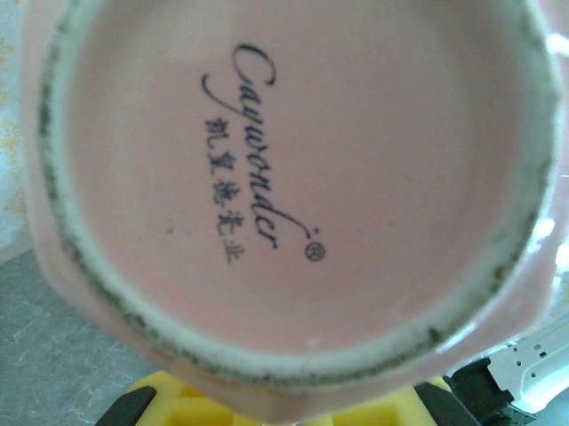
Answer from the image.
The distance from the camera to pixel [128, 368] is 50.4 cm.
Pixel [47, 378] lies at roughly 46.8 cm from the camera.
From the lens, pixel [529, 363] is about 42.0 cm away.
As the crow flies, pixel [324, 412] to pixel [47, 378] is 55.6 cm.
The z-distance from the camera to pixel [50, 364] is 48.4 cm.
The front-to-back separation from pixel [324, 412] back to pixel [492, 370] is 38.8 cm.
Measured from the camera, pixel [35, 342] is 50.6 cm away.
Measured point to point, pixel [492, 370] and pixel [128, 368] are 49.7 cm apart.
